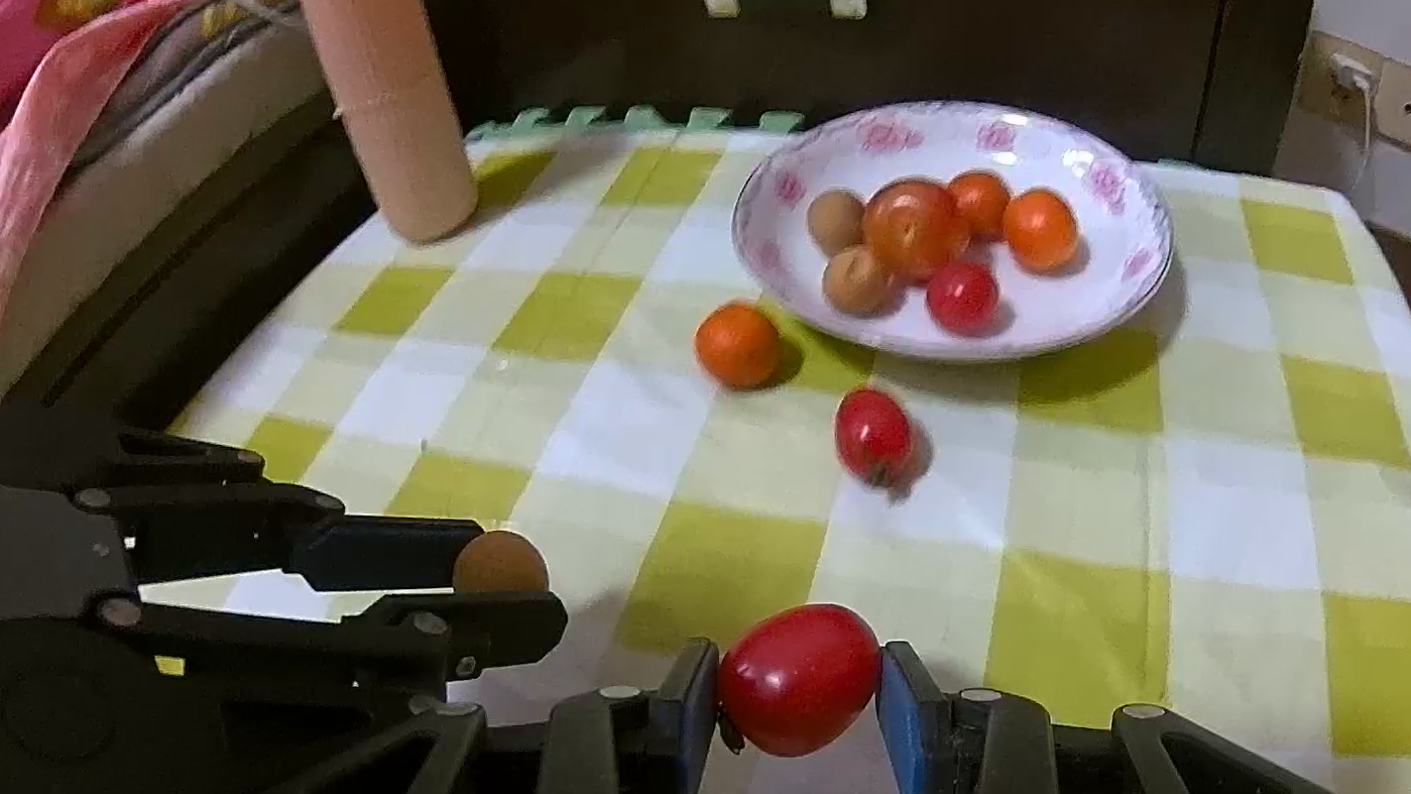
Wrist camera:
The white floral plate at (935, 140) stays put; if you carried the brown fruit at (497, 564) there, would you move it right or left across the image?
Right.
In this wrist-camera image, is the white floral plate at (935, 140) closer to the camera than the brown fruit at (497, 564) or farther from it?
Farther.
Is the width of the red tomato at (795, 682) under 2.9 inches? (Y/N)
Y.
